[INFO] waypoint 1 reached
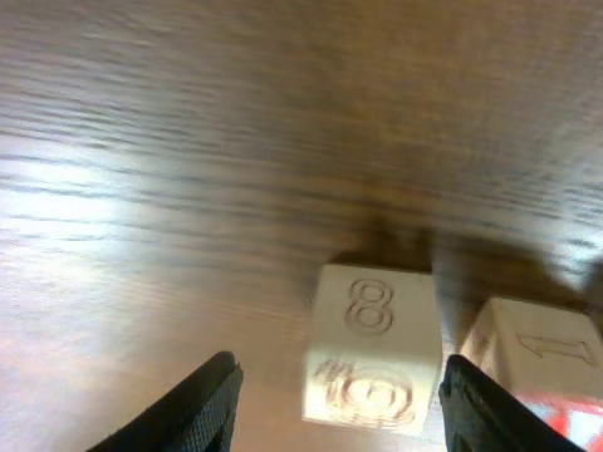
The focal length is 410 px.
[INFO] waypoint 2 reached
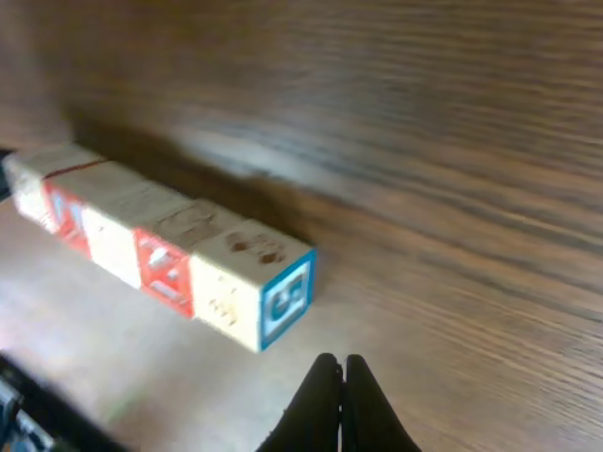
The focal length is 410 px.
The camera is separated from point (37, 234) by 29.8 centimetres.
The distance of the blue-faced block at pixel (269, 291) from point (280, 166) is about 4.2 centimetres.
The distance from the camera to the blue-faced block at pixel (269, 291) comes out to 12.9 centimetres.
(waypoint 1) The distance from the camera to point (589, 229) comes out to 9.2 centimetres.
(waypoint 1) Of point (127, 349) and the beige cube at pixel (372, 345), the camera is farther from point (127, 349).
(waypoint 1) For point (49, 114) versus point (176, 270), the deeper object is point (176, 270).
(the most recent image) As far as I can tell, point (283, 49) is 12.1 centimetres from the camera.
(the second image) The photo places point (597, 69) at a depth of 7.8 centimetres.
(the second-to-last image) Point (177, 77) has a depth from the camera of 9.2 centimetres.
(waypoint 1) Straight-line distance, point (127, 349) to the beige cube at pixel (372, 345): 10.3 centimetres.
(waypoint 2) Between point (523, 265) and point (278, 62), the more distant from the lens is point (278, 62).
